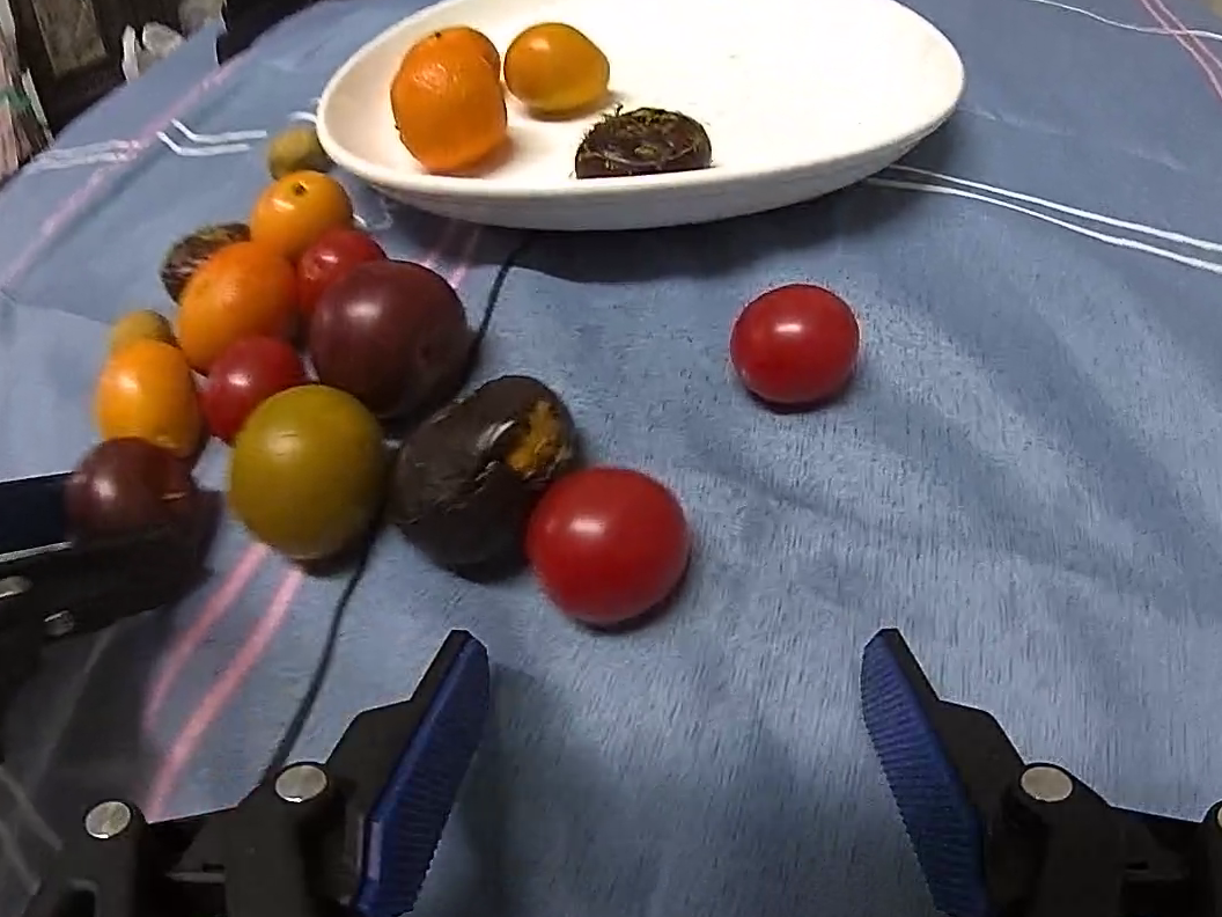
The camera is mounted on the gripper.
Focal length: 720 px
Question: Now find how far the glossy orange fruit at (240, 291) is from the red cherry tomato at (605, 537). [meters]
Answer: 0.137

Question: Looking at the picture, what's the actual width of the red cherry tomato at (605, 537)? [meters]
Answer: 0.029

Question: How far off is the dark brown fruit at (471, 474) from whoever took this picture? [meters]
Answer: 0.128

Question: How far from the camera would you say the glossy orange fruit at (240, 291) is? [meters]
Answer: 0.172

